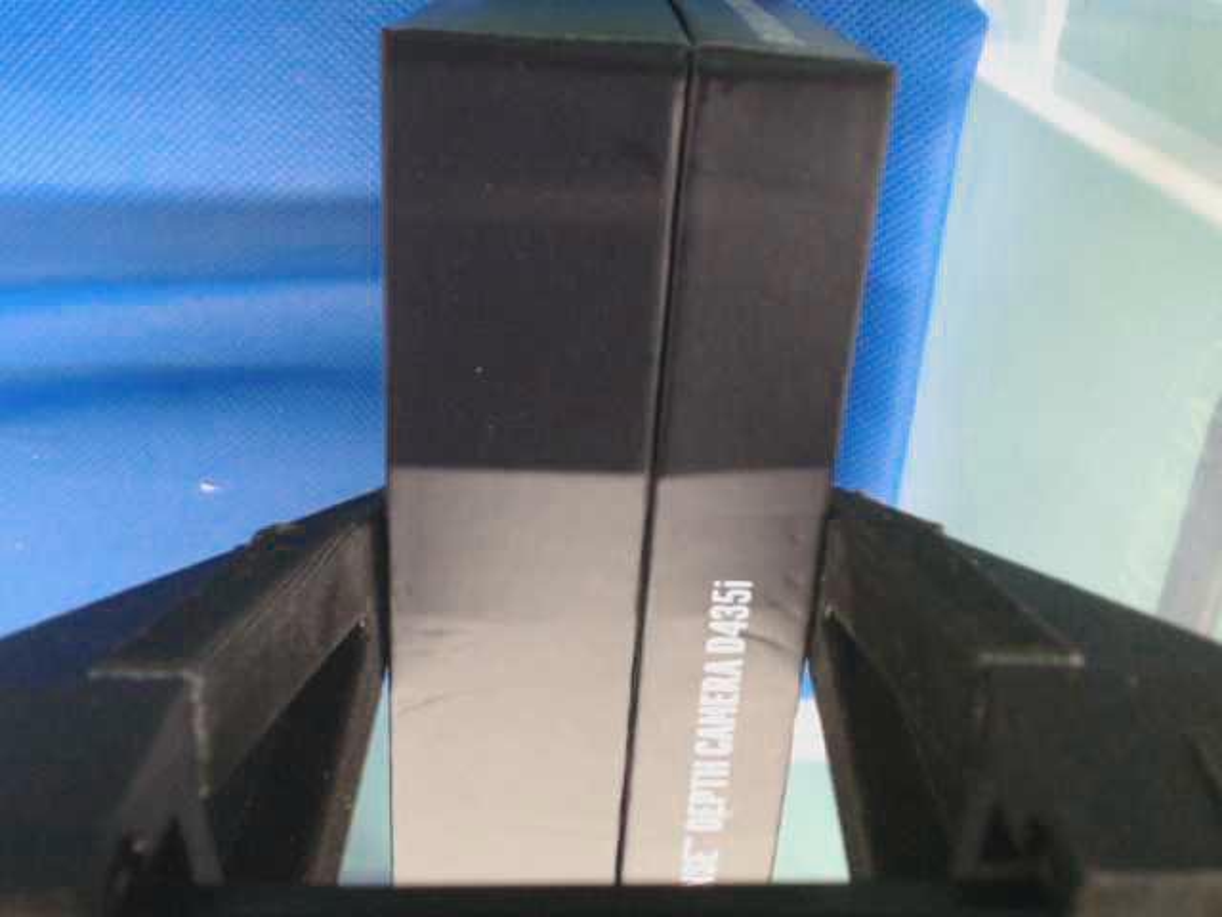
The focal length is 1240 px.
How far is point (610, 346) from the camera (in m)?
0.134
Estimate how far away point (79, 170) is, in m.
0.218
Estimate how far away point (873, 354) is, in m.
0.225
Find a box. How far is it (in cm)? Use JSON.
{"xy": [632, 459], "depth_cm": 14.1}
